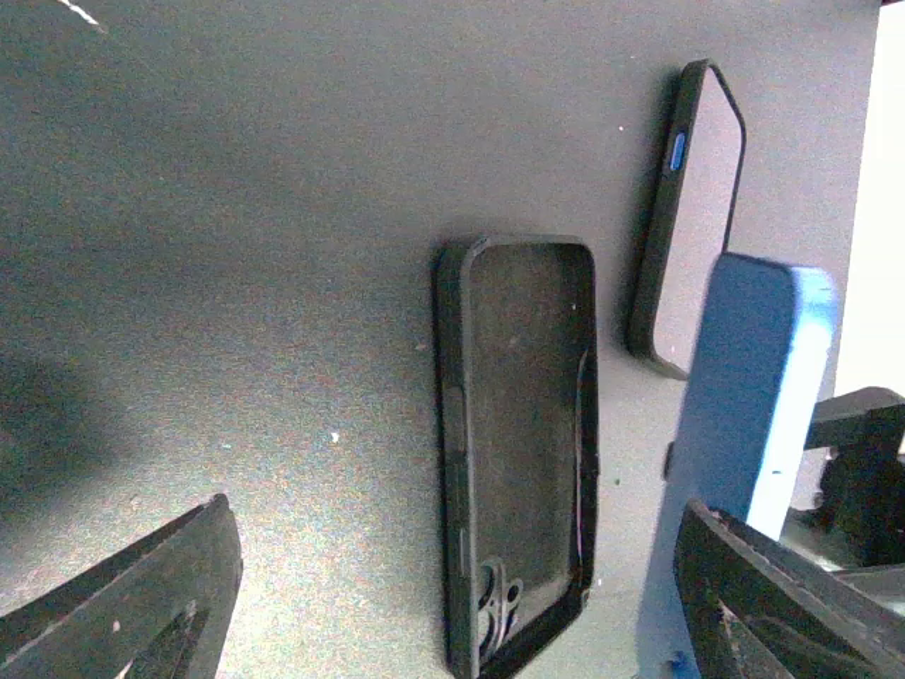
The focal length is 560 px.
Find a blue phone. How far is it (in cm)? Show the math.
Position in the image: (768, 324)
Endpoints: (670, 460), (792, 487)
Size in the image = sqrt((792 - 670)^2 + (487 - 460)^2) = 125 px
Actual size: about 2.7 cm
Distance = focal length * actual size / size in the image = 560 * 2.7 / 125 = 12.1 cm
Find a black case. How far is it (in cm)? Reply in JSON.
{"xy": [516, 326], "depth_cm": 19.2}
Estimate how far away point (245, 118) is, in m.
0.12
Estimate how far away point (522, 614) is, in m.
0.21
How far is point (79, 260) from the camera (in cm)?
9.9
